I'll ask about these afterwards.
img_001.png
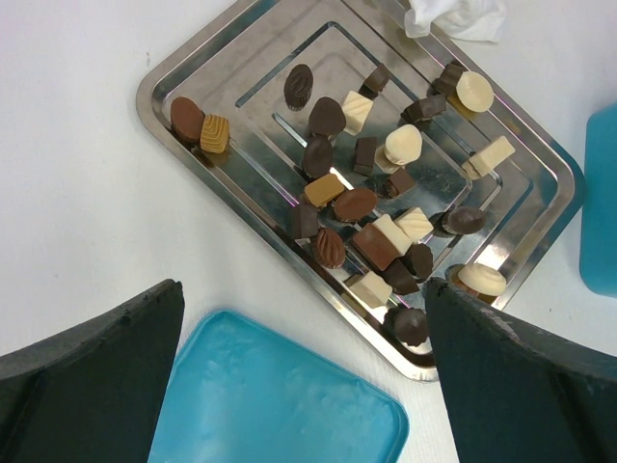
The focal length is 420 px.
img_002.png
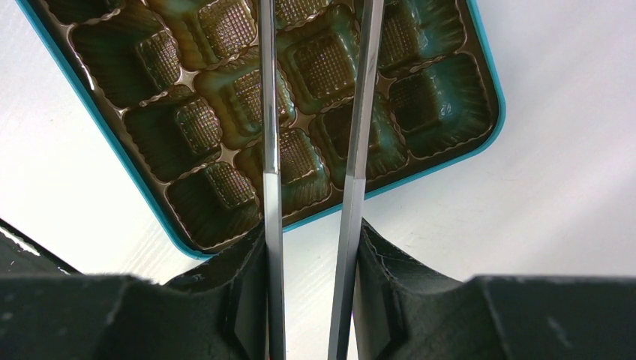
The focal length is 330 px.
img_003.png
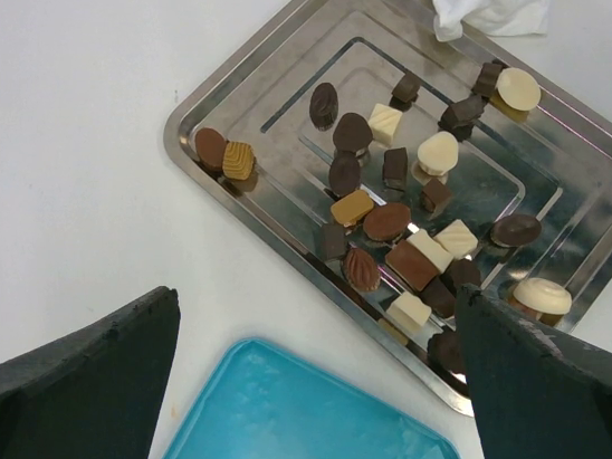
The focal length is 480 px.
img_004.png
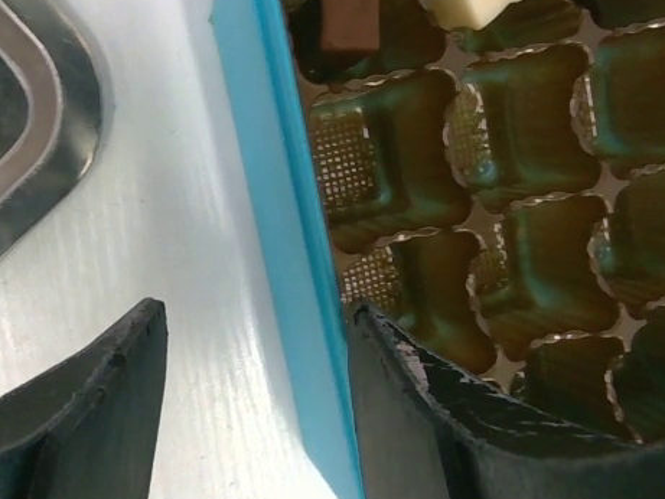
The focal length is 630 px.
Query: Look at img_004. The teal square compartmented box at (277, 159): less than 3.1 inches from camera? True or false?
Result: false
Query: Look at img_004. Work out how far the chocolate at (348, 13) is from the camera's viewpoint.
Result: Approximately 6.4 inches.
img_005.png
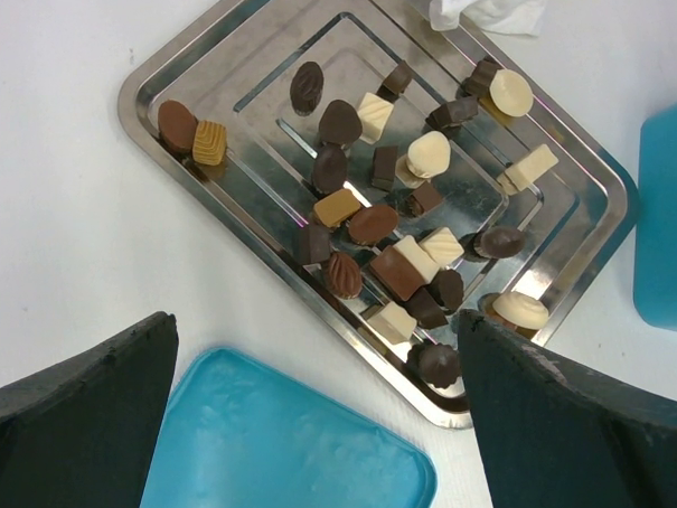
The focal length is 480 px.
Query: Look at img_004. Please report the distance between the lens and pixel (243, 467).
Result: The camera is 8.3 inches from pixel (243, 467).
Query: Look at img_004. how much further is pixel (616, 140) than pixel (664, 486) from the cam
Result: 6.7 inches more distance.
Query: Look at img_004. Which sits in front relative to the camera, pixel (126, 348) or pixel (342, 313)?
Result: Pixel (126, 348) sits closer.
